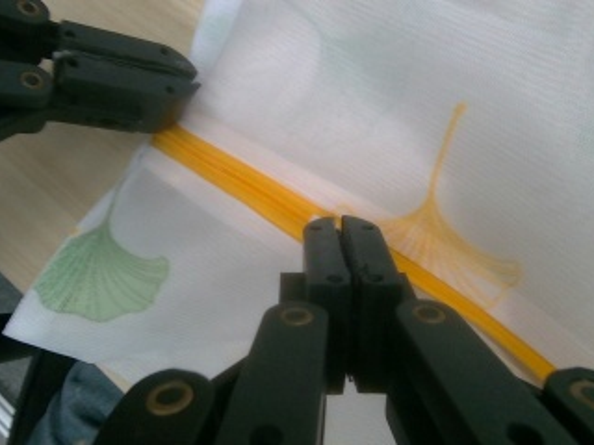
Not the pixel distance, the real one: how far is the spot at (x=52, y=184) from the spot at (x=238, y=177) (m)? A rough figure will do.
Approximately 0.09 m.
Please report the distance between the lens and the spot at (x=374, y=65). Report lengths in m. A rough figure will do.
Approximately 0.13 m.
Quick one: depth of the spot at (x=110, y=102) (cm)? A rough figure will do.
Approximately 12 cm.
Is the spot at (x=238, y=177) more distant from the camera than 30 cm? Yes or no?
No.
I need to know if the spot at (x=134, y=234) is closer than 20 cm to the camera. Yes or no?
Yes.
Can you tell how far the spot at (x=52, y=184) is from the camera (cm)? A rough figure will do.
Approximately 17 cm.
